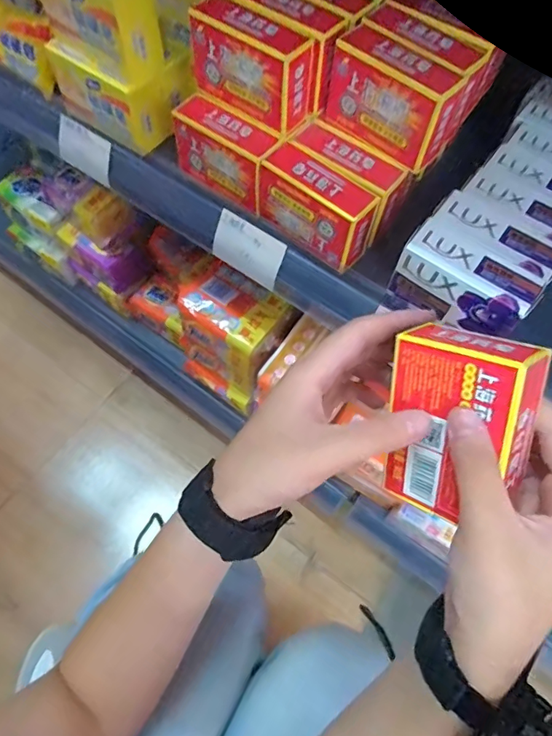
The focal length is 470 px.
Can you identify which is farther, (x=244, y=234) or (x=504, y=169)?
(x=244, y=234)

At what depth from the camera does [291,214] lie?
37.3 centimetres

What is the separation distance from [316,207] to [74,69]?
0.251 m

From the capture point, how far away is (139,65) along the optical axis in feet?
1.233

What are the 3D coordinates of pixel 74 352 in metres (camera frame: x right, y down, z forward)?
(-0.379, -0.028, 0.877)

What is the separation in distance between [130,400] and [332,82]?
619mm

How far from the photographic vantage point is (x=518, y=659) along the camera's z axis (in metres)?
0.204

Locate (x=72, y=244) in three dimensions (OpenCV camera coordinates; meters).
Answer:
(-0.289, -0.176, 0.663)

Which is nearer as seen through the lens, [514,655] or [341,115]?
[514,655]

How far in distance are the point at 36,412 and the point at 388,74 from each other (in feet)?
2.613

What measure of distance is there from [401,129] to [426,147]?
22 millimetres

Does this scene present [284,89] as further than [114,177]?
No

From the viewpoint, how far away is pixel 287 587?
73.1 cm

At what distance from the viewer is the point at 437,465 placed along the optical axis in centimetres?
23.2

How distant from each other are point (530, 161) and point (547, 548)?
0.984 feet

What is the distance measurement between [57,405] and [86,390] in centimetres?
6.3

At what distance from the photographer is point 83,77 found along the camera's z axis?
1.331ft

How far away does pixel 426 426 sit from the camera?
0.727 ft

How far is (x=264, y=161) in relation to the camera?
354mm

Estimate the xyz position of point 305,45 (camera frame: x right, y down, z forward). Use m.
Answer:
(0.021, -0.222, 0.323)

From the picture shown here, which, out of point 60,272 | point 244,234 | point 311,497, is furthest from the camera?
point 60,272

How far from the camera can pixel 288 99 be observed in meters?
0.342

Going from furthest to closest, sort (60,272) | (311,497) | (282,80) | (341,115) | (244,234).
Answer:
(60,272) > (311,497) > (244,234) > (341,115) > (282,80)
